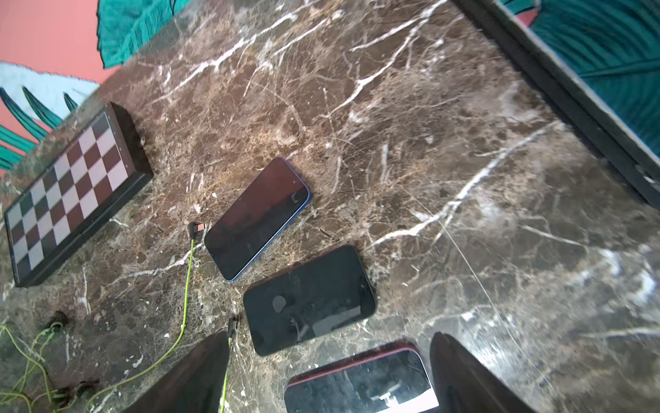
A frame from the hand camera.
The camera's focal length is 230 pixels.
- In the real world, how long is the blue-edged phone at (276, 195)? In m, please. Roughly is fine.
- 0.15 metres
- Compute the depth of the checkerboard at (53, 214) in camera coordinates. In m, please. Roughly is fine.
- 0.36 metres
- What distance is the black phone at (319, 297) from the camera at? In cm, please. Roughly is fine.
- 24 centimetres
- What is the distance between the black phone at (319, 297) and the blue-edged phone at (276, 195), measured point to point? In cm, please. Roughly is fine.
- 12 centimetres
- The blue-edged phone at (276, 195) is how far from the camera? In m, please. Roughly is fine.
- 0.28 metres
